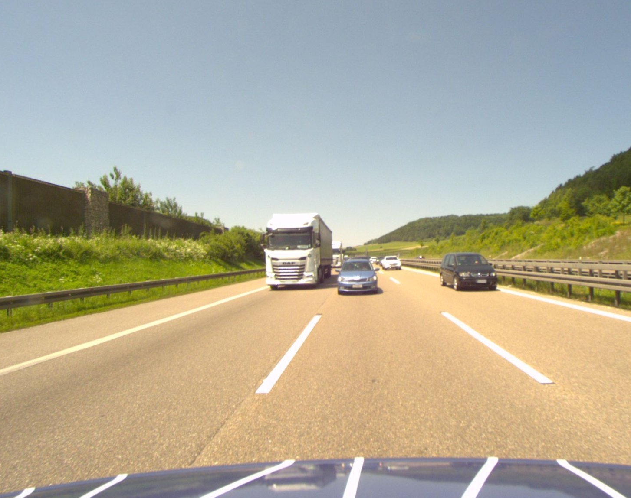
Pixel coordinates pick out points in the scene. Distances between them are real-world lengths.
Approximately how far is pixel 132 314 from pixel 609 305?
14.8m

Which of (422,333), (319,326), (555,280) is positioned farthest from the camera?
(555,280)

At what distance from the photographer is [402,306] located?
12.7 m

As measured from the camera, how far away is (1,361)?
762cm

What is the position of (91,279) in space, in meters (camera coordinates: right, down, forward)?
(-9.90, 1.43, 19.12)

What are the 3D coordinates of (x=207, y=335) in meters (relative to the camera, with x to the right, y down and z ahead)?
(-2.36, 1.95, 9.19)

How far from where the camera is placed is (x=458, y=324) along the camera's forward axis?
8937mm

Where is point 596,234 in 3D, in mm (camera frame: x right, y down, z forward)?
(41919, -2232, 54200)

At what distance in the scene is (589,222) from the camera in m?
58.9

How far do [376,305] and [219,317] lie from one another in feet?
16.3

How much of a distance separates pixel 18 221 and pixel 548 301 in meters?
23.0

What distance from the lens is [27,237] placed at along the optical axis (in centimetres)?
1795

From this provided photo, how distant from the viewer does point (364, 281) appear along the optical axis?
16209mm

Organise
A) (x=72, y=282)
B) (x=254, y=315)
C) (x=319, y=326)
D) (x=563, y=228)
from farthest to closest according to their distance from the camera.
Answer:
(x=563, y=228) > (x=72, y=282) > (x=254, y=315) > (x=319, y=326)

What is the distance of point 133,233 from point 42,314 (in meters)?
19.0

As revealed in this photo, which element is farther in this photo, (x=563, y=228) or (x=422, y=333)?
(x=563, y=228)

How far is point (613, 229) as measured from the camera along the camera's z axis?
5199 centimetres

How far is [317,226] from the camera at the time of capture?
69.8ft

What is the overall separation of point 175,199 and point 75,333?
119ft

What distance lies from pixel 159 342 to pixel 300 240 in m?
13.7

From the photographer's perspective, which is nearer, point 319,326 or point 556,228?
point 319,326

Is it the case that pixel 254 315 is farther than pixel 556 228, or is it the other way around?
pixel 556 228

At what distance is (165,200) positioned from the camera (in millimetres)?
44170
